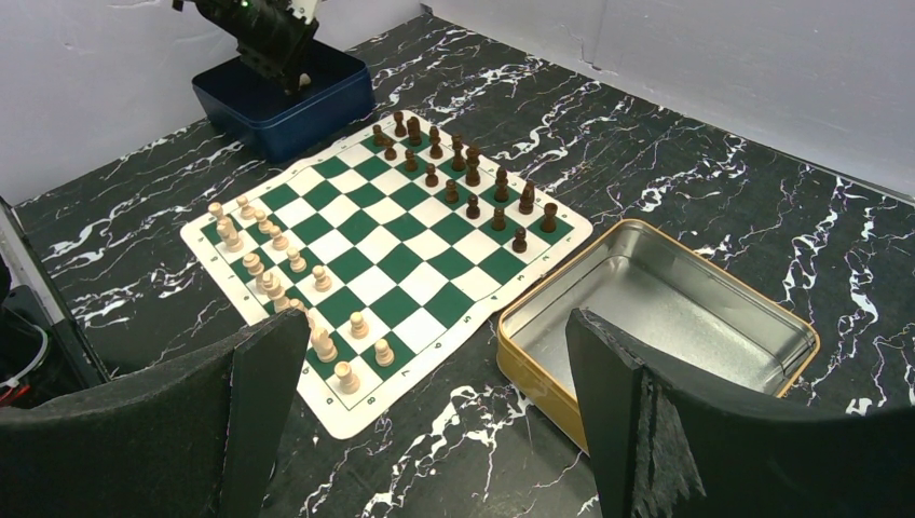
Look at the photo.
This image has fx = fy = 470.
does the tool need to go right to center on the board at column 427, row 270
no

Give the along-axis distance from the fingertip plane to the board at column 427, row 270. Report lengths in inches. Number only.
8.6

